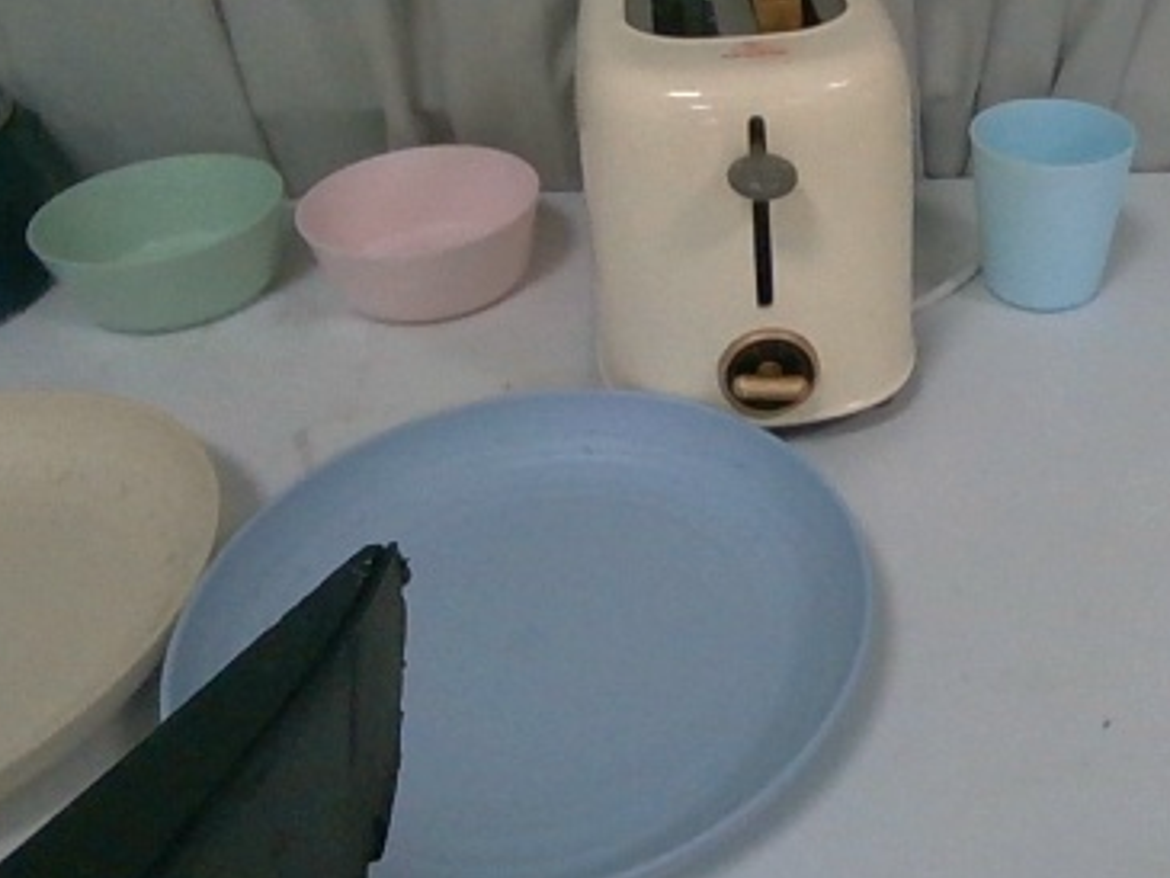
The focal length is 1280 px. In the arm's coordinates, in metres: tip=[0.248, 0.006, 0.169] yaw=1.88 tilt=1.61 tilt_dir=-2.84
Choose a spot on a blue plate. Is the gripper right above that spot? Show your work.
Blue plate: pixel (636, 594)
Going straight down, the gripper lands: below the image
Gap right in the image ~ -0.063 m
Gap up in the image ~ 0.271 m
Image right, in the arm's axes = (cos(yaw), sin(yaw)) = (cos(1.88), sin(1.88)) = (-0.304, 0.953)
Image up, in the arm's axes = (-sin(yaw), cos(yaw)) = (-0.953, -0.304)
Move = gap right * image right + gap up * image up = -0.063 * (-0.304, 0.953) + 0.271 * (-0.953, -0.304) = (-0.239, -0.142) m
Goal = tip + move = (0.248, 0.006) + (-0.239, -0.142) = (0.009, -0.136) m
Length of the move = sqrt((-0.239)**2 + (-0.142)**2) = 0.278 m
Lined up (within 0.02 m)? 0.278 >= 0.02, so no
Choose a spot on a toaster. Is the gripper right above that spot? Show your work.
Toaster: pixel (745, 152)
Going straight down, the gripper lands: below the image
Gap right in the image ~ -0.020 m
Gap up in the image ~ 0.354 m
Image right, in the arm's axes = (cos(yaw), sin(yaw)) = (cos(1.88), sin(1.88)) = (-0.304, 0.953)
Image up, in the arm's axes = (-sin(yaw), cos(yaw)) = (-0.953, -0.304)
Move = gap right * image right + gap up * image up = -0.020 * (-0.304, 0.953) + 0.354 * (-0.953, -0.304) = (-0.331, -0.127) m
Goal = tip + move = (0.248, 0.006) + (-0.331, -0.127) = (-0.083, -0.121) m
Length of the move = sqrt((-0.331)**2 + (-0.127)**2) = 0.355 m
Lined up (within 0.02 m)? 0.355 >= 0.02, so no
